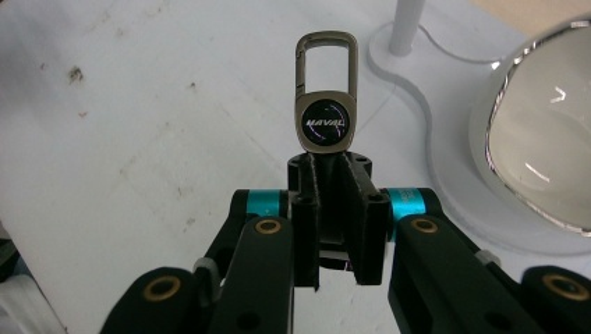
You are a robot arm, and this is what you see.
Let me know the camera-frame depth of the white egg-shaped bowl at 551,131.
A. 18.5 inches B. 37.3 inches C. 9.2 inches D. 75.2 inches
C
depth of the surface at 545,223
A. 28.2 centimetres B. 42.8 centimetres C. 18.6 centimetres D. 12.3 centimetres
C
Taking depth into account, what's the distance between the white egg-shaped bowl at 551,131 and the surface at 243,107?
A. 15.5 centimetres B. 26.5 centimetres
B
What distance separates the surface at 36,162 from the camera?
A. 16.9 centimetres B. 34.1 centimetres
B
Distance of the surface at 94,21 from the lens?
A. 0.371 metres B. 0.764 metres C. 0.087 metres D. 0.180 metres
A
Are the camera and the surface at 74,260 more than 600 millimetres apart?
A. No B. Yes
A
